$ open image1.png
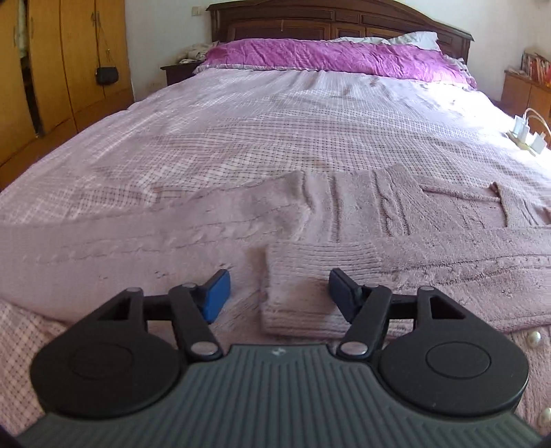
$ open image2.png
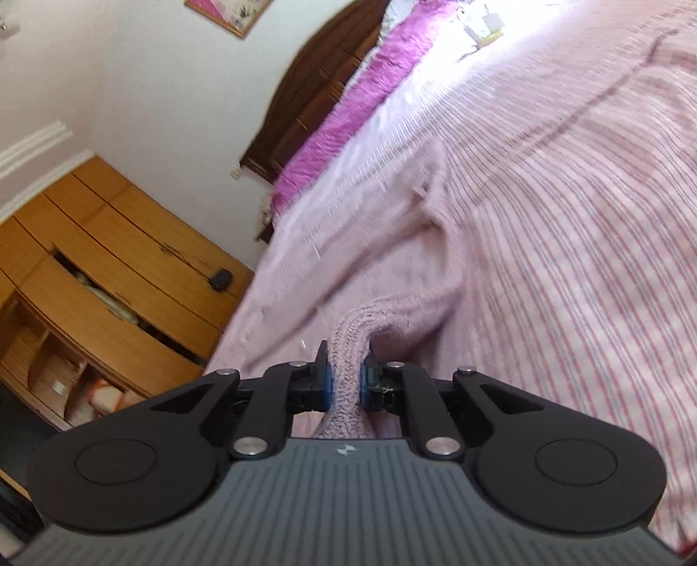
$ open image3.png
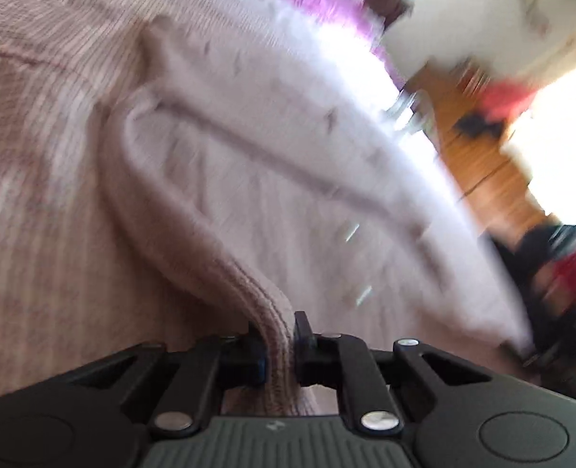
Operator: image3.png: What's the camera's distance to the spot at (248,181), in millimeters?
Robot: 298
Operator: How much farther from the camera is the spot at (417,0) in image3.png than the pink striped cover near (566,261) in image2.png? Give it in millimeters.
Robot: 1905
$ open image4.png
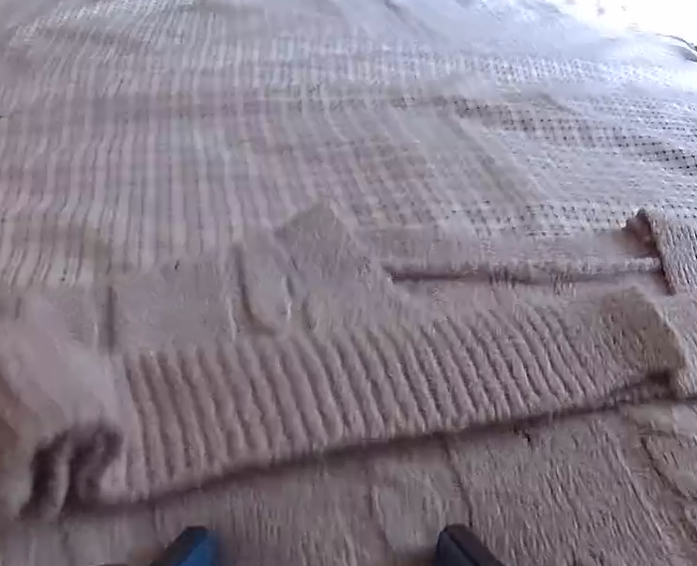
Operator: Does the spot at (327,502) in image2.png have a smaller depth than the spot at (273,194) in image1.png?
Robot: Yep.
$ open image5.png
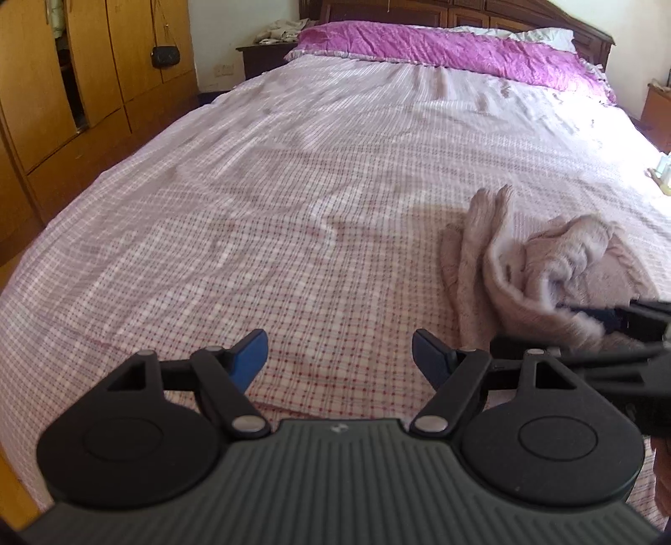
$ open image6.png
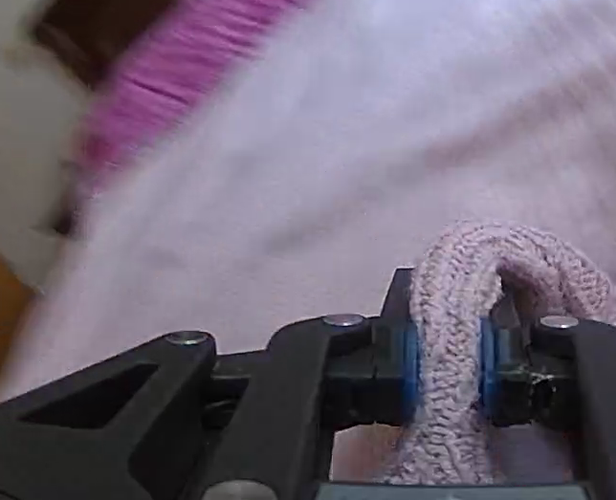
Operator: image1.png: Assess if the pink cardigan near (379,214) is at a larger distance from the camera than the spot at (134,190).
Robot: Nope.
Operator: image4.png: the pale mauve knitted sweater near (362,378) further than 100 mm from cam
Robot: Yep.
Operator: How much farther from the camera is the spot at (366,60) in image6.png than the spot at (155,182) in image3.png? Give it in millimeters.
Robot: 458
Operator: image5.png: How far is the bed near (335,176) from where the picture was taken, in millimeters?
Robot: 403
